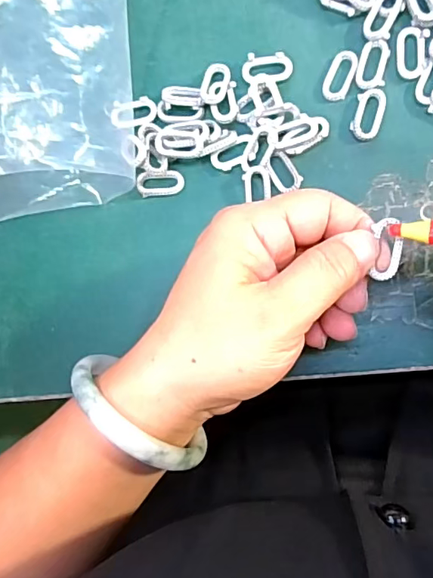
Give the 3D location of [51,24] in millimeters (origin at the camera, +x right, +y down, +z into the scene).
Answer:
(-78, -126, 250)

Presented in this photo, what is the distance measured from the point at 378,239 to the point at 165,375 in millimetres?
100

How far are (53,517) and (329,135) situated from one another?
21.8 centimetres

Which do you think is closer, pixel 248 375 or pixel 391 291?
pixel 248 375

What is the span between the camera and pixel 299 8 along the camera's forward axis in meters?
0.261

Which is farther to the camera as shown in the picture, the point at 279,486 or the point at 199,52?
the point at 199,52

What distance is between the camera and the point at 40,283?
27.5 cm

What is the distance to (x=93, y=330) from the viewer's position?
0.267 meters

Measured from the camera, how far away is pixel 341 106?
25.2 centimetres

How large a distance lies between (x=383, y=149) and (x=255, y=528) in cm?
18.4

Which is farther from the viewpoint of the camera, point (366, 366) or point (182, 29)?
point (182, 29)

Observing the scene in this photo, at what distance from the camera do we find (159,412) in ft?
0.616

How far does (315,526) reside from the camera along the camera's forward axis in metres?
0.164

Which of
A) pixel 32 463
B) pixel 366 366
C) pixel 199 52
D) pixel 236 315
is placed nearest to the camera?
pixel 236 315

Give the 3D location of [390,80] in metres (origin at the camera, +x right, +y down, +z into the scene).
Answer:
(0.085, -0.101, 0.247)

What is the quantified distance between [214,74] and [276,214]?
0.362 feet

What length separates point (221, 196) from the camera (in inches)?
10.29

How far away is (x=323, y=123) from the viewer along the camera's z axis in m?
0.248

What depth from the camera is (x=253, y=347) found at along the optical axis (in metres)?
0.174

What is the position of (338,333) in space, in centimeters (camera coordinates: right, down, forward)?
(5.3, 2.0, 21.1)

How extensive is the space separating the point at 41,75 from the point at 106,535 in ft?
0.713

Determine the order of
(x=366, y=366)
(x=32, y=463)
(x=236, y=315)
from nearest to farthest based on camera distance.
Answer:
(x=236, y=315), (x=32, y=463), (x=366, y=366)

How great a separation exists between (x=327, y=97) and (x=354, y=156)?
3.2 cm
